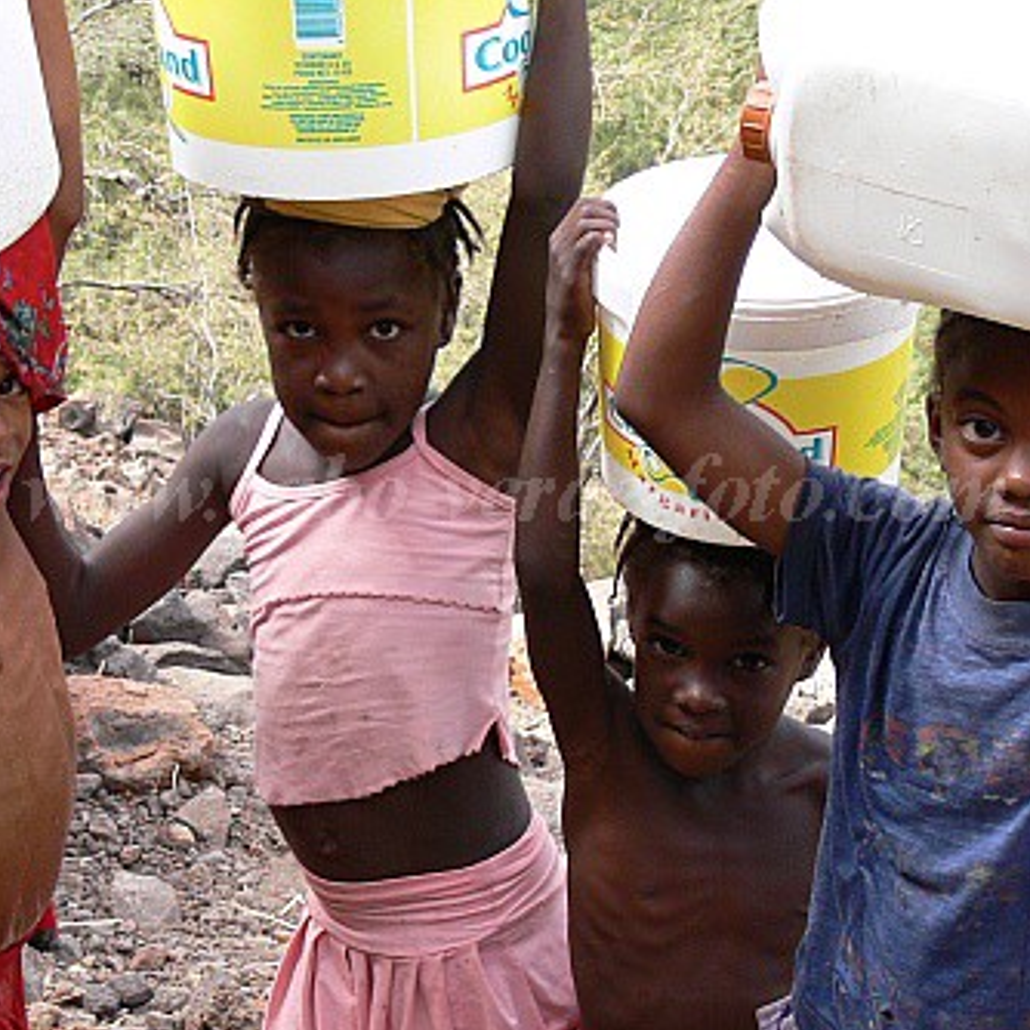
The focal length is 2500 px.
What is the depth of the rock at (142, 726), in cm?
478.5
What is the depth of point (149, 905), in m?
4.441
